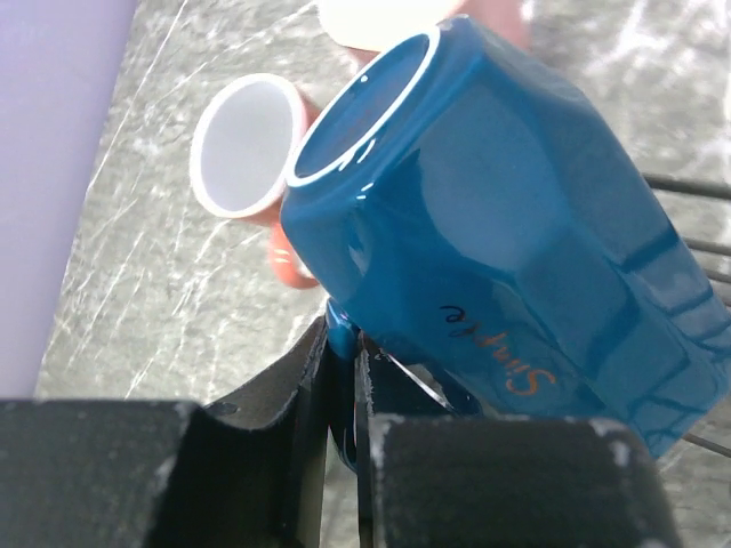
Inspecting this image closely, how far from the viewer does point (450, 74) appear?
86mm

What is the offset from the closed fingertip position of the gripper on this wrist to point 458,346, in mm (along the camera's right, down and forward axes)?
(28, -1, -42)

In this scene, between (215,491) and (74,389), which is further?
(74,389)

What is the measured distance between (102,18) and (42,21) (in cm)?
6.3

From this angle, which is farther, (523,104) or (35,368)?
(35,368)

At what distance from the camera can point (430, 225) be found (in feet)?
0.300

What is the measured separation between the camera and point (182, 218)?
0.426 meters

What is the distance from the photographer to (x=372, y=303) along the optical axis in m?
0.102

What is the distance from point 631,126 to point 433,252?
0.212 metres

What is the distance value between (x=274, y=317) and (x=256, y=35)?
258 millimetres

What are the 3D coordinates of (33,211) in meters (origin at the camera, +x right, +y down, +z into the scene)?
(-0.373, -0.074, 0.499)

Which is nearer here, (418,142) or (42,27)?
(418,142)

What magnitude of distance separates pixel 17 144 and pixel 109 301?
0.640 ft

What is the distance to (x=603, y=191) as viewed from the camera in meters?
0.102

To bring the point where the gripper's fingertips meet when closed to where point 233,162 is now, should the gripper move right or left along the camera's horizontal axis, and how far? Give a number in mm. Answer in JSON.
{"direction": "left", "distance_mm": 71}

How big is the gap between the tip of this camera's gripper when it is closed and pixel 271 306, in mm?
217

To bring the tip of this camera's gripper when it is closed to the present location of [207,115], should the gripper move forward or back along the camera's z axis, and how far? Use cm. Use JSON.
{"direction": "forward", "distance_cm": 11.5}

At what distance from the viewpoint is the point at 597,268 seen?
0.103 m

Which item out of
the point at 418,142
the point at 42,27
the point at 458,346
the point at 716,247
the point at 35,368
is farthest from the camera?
the point at 35,368

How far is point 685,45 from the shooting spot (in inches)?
9.17

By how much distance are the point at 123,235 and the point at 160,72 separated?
17.9 cm

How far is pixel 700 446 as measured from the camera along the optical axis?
0.687 ft

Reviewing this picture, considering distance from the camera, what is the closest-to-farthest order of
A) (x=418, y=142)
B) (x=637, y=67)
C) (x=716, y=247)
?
(x=418, y=142)
(x=716, y=247)
(x=637, y=67)

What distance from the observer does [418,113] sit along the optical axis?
8.6 centimetres

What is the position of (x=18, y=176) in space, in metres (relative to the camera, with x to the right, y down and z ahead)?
(-0.375, -0.109, 0.480)

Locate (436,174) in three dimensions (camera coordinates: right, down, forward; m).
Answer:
(0.014, -0.020, 0.088)

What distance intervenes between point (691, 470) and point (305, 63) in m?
0.374
